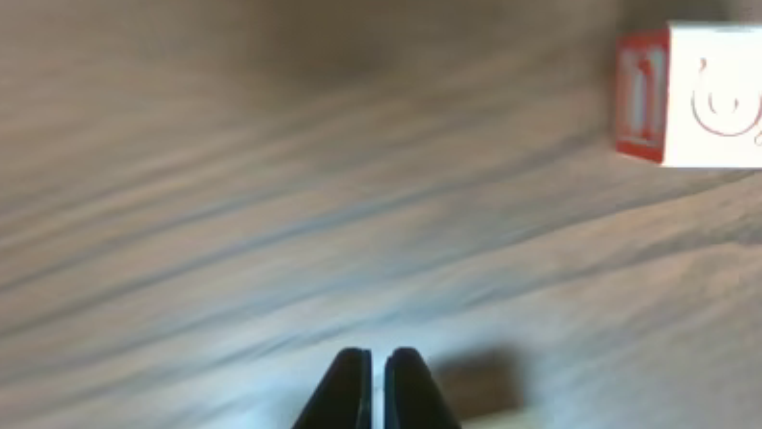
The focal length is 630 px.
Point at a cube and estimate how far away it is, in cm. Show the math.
Position in the image: (712, 79)
Opposite edges: (714, 24), (714, 166)
Apparent size = 166 − 24 = 142 px
Real size ≈ 3.0 cm
Depth = focal length × real size / apparent size = 630 × 3.0 / 142 = 13.3 cm
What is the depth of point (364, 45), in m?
0.162
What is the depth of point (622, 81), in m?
0.159
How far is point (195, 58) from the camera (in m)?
0.163
